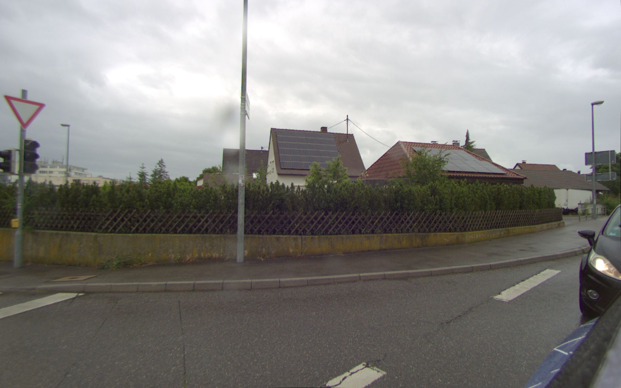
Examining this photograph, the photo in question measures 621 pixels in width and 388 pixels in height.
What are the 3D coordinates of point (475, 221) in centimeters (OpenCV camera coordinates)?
(506, 91, 962)

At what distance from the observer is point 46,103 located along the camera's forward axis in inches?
331

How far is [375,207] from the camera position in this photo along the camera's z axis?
8.89 metres

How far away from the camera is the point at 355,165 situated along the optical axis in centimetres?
3282

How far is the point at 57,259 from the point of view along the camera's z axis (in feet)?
26.7

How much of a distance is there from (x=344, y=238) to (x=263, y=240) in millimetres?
2016

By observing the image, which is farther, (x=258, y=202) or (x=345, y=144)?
(x=345, y=144)

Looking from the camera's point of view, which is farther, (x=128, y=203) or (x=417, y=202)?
(x=417, y=202)

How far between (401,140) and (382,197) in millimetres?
14498

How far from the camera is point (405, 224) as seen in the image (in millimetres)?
8826

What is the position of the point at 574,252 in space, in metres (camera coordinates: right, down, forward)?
(6.86, 1.54, 8.21)

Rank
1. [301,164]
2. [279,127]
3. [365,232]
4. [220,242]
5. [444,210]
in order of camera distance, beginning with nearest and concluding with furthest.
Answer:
[220,242] < [365,232] < [444,210] < [301,164] < [279,127]

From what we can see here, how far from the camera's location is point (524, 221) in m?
11.6

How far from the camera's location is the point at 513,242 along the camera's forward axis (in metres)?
9.52

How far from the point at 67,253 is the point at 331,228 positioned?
21.7 feet

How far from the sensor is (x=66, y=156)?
28.2m

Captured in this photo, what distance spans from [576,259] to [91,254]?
11518 mm

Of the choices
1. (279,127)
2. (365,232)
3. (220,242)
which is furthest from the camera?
(279,127)

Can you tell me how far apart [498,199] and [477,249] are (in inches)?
144

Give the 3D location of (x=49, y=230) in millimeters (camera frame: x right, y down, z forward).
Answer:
(-6672, 997, 8333)

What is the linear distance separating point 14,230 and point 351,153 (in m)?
28.7

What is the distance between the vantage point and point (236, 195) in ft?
25.9
